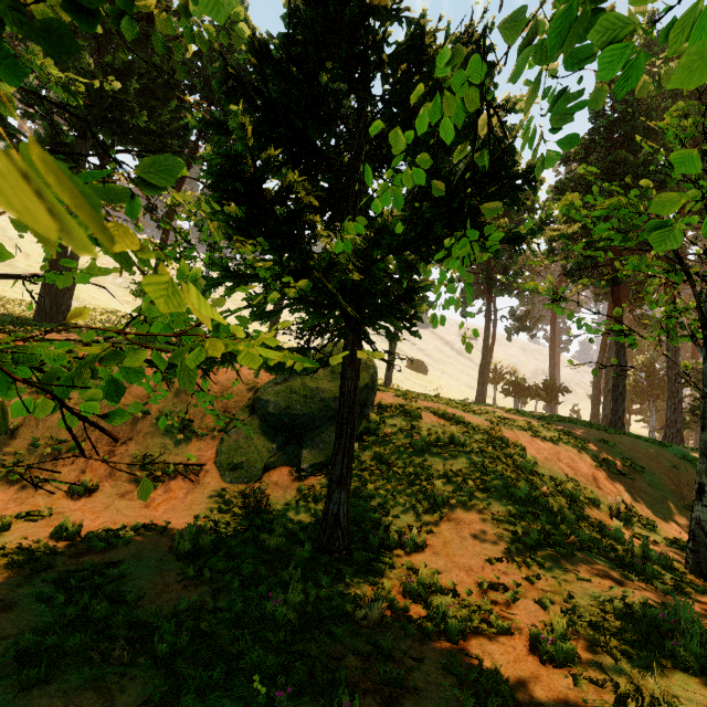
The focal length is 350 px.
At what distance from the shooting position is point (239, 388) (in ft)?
41.6

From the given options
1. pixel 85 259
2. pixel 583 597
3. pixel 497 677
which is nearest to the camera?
pixel 497 677

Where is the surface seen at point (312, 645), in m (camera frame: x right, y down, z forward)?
(-0.49, 3.43, 4.14)

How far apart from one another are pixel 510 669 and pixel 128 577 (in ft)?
17.8

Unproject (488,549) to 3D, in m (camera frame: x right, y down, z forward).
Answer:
(2.74, 3.98, 7.17)

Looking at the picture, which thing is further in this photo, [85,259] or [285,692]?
[85,259]

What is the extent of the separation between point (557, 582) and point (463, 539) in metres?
1.84

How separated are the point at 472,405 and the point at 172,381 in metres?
14.5

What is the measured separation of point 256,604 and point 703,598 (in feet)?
27.4

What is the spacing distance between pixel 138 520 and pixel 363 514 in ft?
16.4

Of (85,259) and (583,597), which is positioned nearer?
(583,597)

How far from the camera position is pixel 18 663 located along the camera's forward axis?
11.1 ft

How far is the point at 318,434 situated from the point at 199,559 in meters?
5.24

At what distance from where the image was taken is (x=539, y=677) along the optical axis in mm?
4141

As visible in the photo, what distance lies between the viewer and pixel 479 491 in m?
9.18

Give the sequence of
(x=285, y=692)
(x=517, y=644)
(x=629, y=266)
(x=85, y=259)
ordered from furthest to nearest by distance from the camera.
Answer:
(x=85, y=259) → (x=629, y=266) → (x=517, y=644) → (x=285, y=692)

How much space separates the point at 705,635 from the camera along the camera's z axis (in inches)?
181

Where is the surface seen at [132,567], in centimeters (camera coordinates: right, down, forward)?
(-355, 342, 566)

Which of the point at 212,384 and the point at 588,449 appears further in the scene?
the point at 588,449

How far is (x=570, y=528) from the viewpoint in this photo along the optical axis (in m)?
8.03

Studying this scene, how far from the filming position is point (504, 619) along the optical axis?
5.20 m

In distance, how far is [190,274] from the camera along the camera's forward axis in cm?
253

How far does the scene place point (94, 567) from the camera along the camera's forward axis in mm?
5457
